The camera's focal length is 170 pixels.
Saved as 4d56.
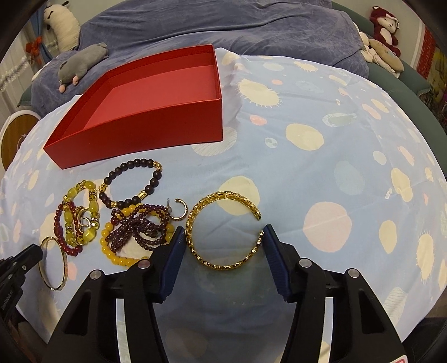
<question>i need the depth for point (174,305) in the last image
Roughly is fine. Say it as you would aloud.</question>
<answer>ten centimetres</answer>
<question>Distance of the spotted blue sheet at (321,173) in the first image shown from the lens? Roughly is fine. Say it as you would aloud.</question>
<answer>fifteen centimetres</answer>
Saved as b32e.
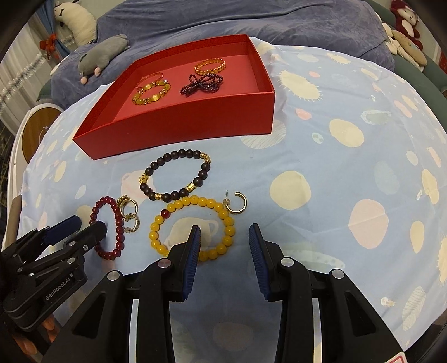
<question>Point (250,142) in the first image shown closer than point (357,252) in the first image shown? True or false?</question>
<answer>false</answer>
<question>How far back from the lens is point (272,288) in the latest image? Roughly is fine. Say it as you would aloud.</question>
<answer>seven centimetres</answer>
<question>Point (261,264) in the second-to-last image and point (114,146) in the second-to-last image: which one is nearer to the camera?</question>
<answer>point (261,264) in the second-to-last image</answer>
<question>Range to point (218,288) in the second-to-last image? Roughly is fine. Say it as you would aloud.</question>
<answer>ten centimetres</answer>
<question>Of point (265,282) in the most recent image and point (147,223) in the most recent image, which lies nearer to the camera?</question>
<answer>point (265,282) in the most recent image</answer>
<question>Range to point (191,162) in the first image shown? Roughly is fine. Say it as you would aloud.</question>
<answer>sixteen centimetres</answer>
